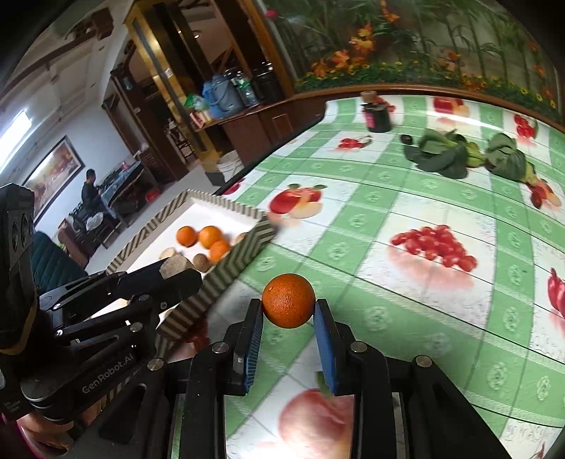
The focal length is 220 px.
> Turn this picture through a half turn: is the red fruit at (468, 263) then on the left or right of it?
Left.
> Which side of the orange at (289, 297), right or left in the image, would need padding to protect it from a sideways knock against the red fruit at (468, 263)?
Right.
